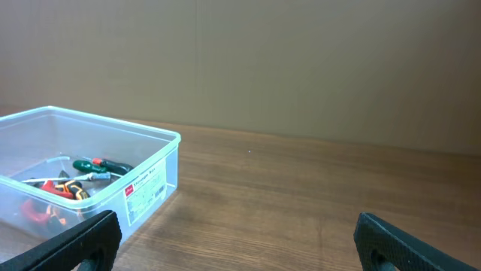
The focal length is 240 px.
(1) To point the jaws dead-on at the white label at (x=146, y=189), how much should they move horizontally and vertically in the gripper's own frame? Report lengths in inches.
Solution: left 4.7, down 4.9
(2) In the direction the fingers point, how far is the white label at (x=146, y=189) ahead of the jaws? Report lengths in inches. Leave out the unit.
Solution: 7.3
